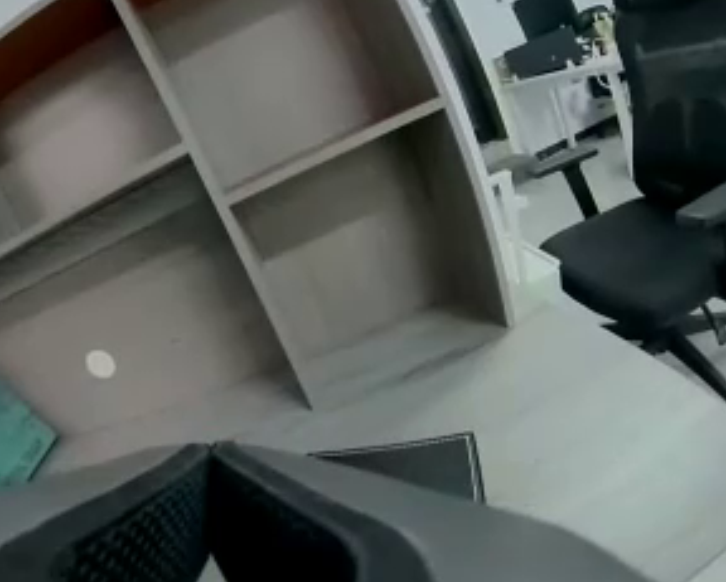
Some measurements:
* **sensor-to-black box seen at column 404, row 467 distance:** 245 millimetres
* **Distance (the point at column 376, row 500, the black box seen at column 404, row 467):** 178 millimetres
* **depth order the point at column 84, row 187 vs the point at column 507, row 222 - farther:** the point at column 507, row 222
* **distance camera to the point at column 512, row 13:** 3041 millimetres
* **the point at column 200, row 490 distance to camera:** 91 millimetres
